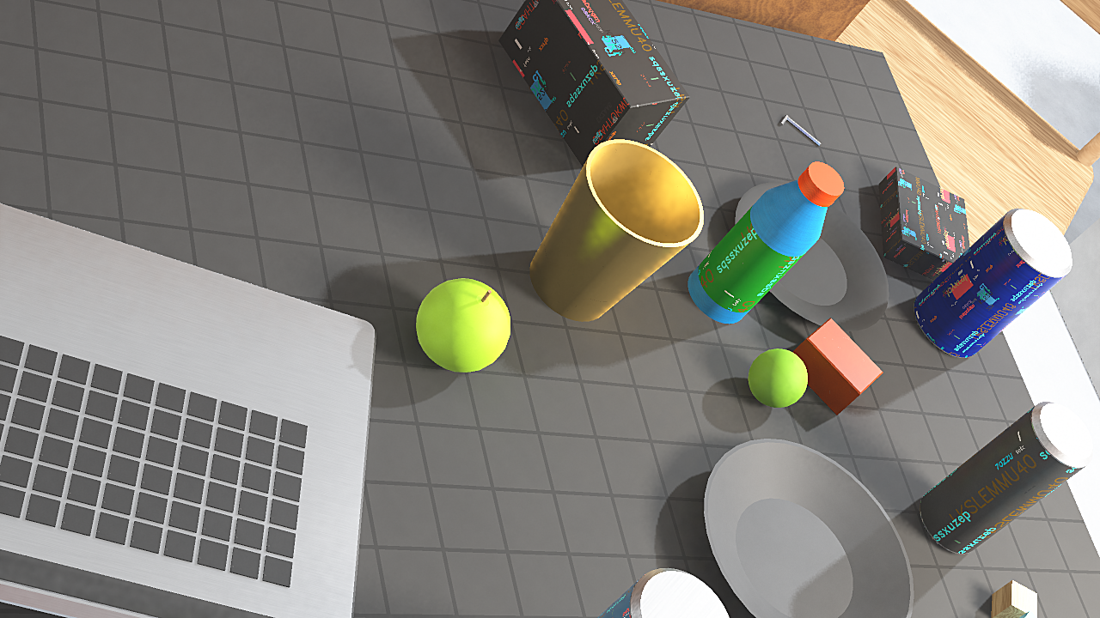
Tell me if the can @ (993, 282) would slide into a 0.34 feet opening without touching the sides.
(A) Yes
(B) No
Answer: A
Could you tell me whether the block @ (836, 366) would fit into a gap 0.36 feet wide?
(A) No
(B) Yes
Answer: B
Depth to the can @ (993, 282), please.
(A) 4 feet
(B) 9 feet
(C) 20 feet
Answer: A
